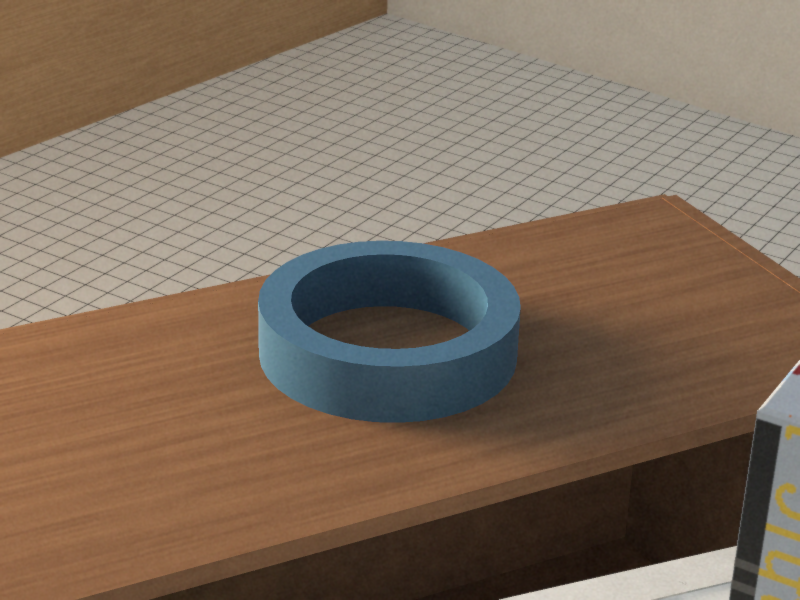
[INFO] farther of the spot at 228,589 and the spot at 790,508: the spot at 228,589
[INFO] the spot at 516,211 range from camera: 3586 mm
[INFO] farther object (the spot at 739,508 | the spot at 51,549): the spot at 739,508
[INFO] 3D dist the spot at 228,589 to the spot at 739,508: 240 mm
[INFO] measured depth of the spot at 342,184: 3681 mm
